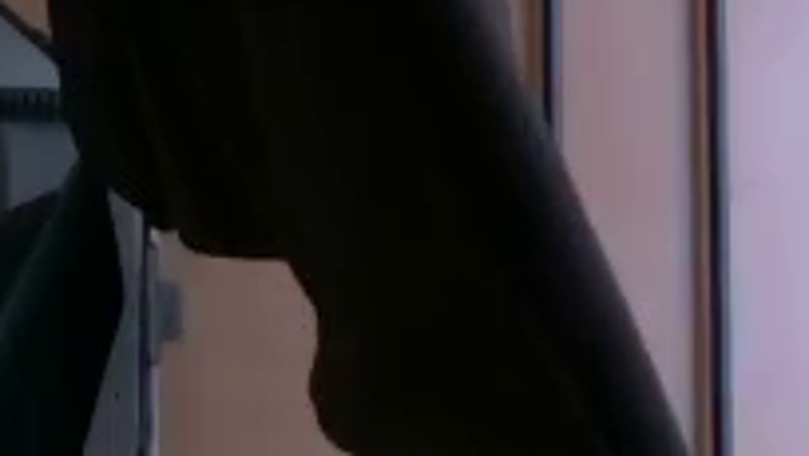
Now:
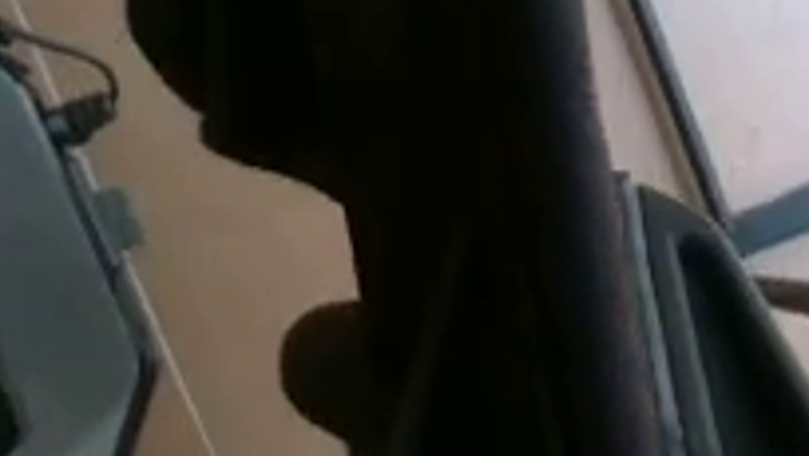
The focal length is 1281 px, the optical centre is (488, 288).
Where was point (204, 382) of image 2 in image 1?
out of view
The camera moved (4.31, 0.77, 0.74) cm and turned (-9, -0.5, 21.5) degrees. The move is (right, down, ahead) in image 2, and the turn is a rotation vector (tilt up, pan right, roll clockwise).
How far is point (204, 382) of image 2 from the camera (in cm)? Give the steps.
In image 1: out of view, so can't triangulate
Estimated depth: about 116.0 cm
